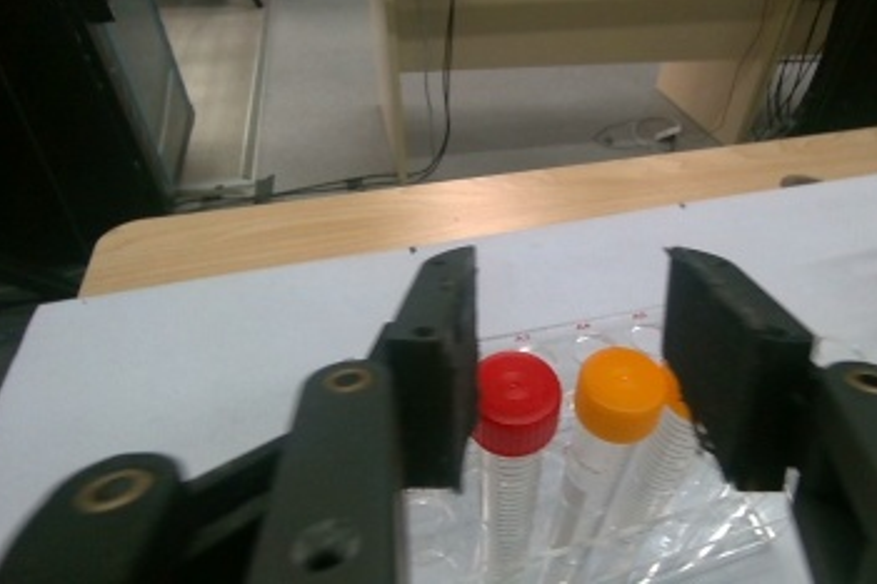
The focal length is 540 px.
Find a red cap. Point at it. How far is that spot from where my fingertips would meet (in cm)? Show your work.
Where the fingertips would meet: at (565, 294), depth ≈ 11.2 cm
Red cap: at (518, 383), depth ≈ 11.5 cm
Forward = object depth − fingertip depth = 11.5 − 11.2 = 0.3 cm
Right of the fingertips ≈ -0.9 cm
Down from the fingertips ≈ 1.9 cm
Total distance = √(forward² + right² + down²) = √(0.3² + (-0.9)² + 1.9²) = 2.1 cm
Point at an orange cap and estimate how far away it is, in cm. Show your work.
Location: (620, 385)
Edges: (605, 437), (634, 350)
Span in the image = √((634 − 605)² + (437 − 350)²) = 92 px
True span ≈ 2.1 cm
Depth = focal length × true span ÷ span in the image = 540 × 2.1 ÷ 92 = 12.3 cm
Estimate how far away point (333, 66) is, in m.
2.280
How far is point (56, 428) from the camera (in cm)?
23.9
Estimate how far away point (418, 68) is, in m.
1.411
